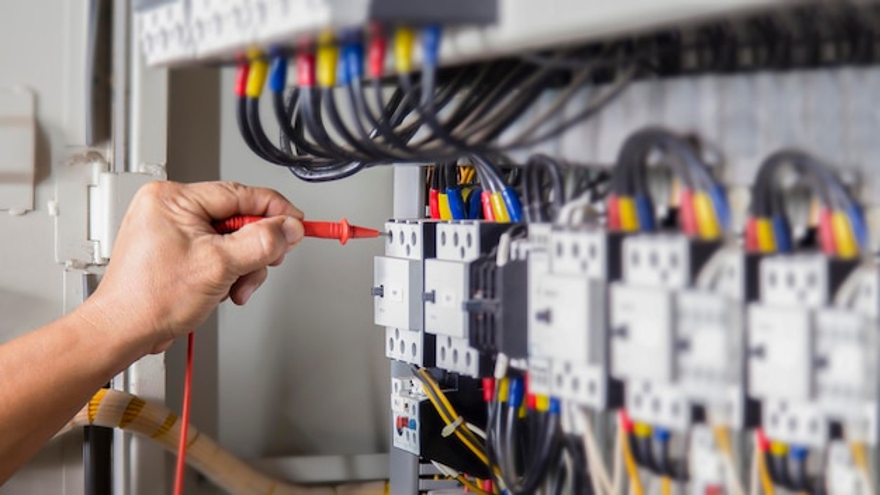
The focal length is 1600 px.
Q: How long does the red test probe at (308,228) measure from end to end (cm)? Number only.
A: 10.5
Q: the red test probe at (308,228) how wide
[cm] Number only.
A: 1.0
